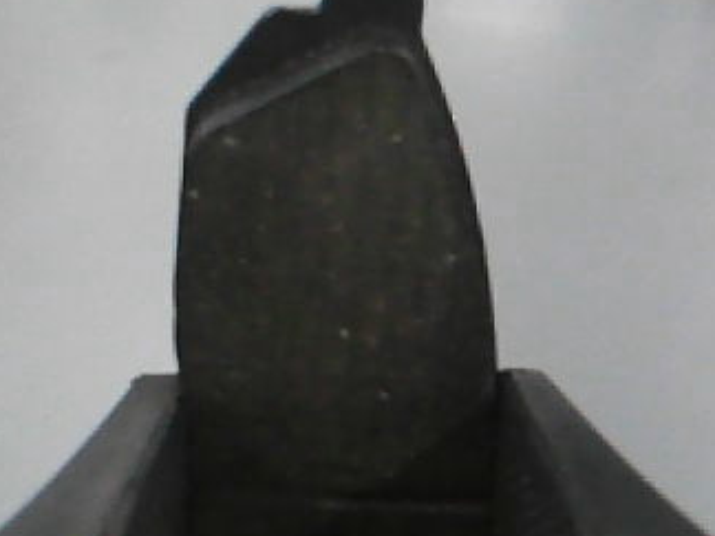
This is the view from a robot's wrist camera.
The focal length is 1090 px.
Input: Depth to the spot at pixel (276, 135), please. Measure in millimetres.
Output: 118
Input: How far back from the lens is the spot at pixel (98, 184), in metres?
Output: 2.090
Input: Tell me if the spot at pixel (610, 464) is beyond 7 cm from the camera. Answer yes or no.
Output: yes
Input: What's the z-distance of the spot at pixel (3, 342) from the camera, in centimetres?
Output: 170.7
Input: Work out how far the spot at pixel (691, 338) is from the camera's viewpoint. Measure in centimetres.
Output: 177.5
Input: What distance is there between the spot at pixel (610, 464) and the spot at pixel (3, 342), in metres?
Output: 1.706
